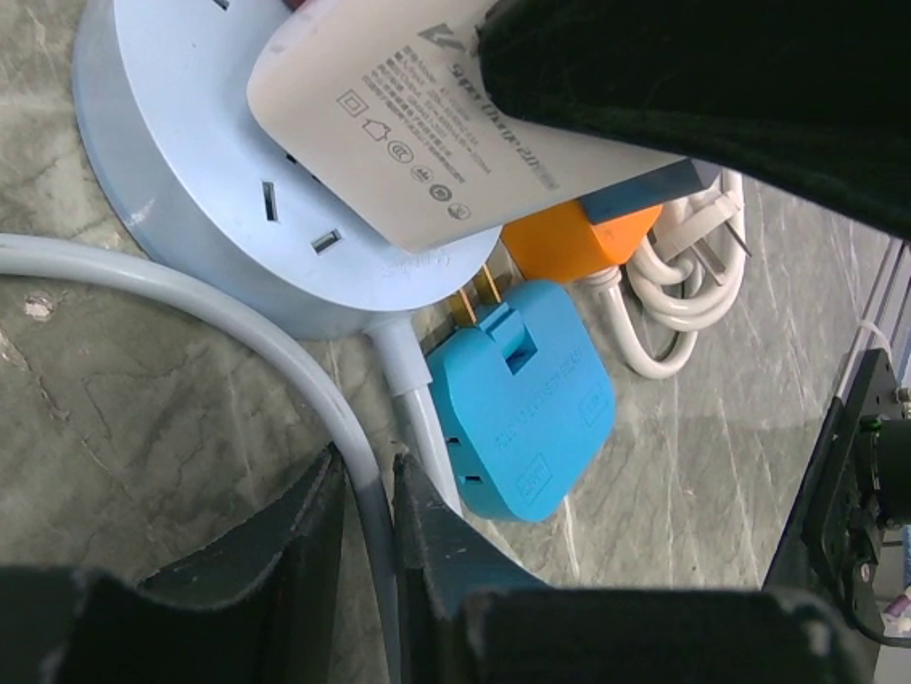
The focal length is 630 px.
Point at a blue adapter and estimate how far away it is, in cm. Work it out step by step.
Location: (522, 393)
Opposite edges: (478, 323), (564, 494)
Span in the image = sqrt((564 - 478)^2 + (494 - 323)^2) = 191 px
Physical span: about 5.6 cm
Depth = focal length * physical span / span in the image = 630 * 5.6 / 191 = 18.5 cm
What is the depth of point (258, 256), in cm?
11.7
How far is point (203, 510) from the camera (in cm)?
13.3
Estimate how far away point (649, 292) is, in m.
0.237
